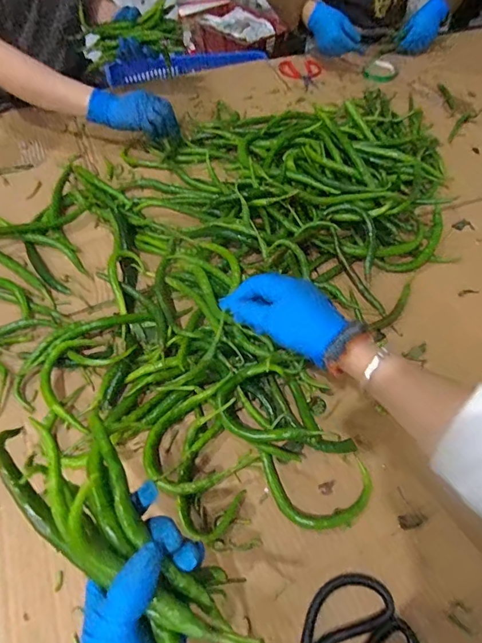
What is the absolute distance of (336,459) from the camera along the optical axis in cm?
48.2

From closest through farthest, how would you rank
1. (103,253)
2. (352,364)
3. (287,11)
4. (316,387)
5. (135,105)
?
(352,364)
(316,387)
(103,253)
(135,105)
(287,11)

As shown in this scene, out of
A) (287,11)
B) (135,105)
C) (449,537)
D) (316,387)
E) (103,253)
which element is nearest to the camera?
(449,537)

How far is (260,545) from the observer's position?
0.432 metres

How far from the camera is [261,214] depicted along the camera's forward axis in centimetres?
66.5

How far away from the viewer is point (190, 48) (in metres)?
2.135

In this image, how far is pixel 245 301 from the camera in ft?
1.416

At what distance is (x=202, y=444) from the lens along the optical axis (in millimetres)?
476

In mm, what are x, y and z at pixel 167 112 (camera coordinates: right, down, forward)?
(-133, -378, 763)

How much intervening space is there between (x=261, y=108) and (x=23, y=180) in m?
0.509

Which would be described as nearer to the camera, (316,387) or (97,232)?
(316,387)

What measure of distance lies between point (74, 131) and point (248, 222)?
484 millimetres

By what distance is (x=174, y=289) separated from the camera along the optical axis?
0.606m

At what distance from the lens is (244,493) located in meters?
0.460

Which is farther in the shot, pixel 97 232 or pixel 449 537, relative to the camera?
pixel 97 232

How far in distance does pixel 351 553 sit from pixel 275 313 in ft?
0.836

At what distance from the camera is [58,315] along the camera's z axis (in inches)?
22.72

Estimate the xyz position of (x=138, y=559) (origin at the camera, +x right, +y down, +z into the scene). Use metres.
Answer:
(-0.064, 0.148, 0.263)

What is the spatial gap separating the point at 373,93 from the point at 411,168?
341 mm

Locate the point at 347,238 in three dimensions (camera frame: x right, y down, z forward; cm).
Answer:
(16.9, -13.2, 66.9)

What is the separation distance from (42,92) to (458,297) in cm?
77.3

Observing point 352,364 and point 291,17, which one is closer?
point 352,364

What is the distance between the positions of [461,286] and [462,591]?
0.400 m
